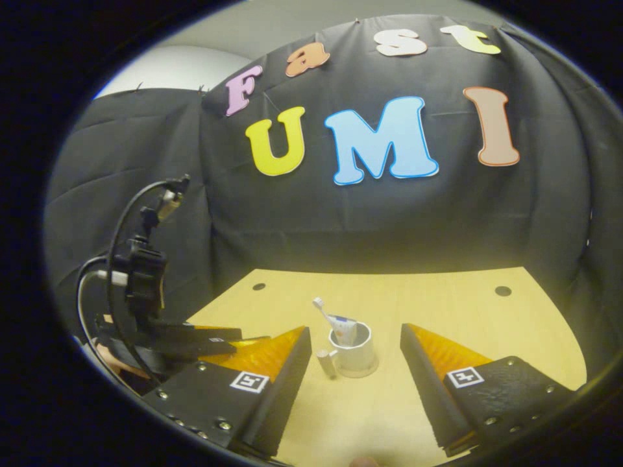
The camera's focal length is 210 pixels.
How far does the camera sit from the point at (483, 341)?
26.0 cm

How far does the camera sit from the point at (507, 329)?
25.1 cm

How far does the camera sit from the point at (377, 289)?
58.9 cm

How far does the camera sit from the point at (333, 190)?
71.9 cm

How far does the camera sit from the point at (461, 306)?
39.4 cm

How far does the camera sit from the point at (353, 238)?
72.5 cm

